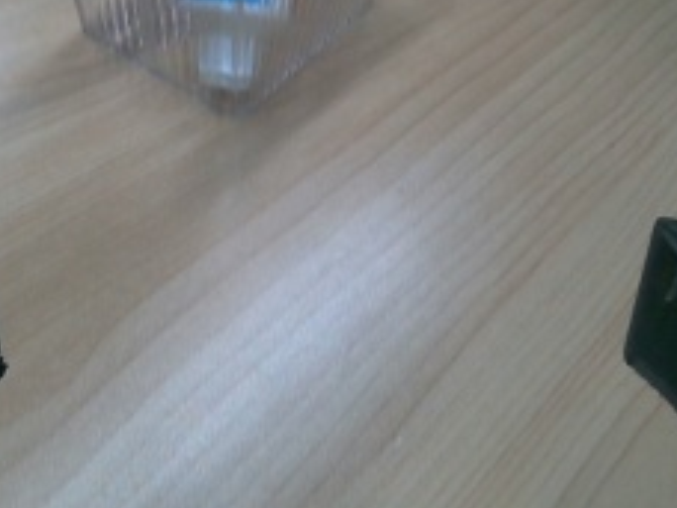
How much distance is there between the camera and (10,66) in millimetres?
228

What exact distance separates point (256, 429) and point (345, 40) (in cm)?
16.4

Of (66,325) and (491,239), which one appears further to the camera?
(491,239)

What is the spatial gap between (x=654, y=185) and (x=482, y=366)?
0.343 feet

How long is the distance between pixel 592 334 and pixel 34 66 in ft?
0.700

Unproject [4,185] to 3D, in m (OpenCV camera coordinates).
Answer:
(-0.108, -0.022, 0.198)

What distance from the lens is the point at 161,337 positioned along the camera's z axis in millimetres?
179

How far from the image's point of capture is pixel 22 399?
16.2cm

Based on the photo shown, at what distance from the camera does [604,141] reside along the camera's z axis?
9.87 inches

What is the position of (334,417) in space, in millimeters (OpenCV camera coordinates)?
(-2, 44, 174)

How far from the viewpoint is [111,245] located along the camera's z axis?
192 mm

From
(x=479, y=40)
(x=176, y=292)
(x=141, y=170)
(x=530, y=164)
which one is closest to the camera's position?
(x=176, y=292)

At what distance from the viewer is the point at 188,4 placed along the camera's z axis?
19.7 centimetres

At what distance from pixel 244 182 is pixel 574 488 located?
5.17 inches

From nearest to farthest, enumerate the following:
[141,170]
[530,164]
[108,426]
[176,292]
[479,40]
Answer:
[108,426] → [176,292] → [141,170] → [530,164] → [479,40]

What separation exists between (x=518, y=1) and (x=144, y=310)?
218mm

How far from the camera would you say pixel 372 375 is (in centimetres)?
18.3

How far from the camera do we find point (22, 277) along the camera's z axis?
18.1 centimetres

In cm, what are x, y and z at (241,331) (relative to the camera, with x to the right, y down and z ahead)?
(-2.8, 2.2, 18.3)

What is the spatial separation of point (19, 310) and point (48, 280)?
12 mm

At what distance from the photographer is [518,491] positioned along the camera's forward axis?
0.563ft

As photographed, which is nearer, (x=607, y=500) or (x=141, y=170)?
(x=607, y=500)

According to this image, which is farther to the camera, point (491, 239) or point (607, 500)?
point (491, 239)
